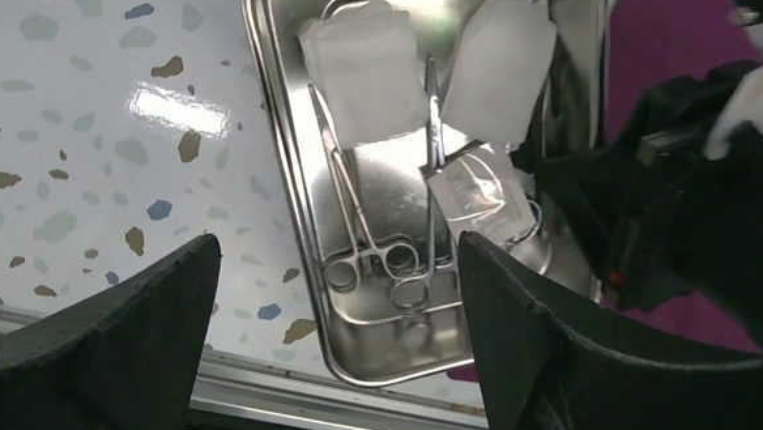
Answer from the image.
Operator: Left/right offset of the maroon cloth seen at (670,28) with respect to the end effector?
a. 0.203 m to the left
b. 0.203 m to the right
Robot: b
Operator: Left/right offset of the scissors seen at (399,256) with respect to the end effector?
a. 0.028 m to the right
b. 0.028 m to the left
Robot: a
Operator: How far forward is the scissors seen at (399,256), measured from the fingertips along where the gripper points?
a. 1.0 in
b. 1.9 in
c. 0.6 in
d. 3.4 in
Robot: d
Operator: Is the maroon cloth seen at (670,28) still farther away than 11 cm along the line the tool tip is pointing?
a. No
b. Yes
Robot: b
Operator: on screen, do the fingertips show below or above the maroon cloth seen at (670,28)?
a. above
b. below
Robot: b
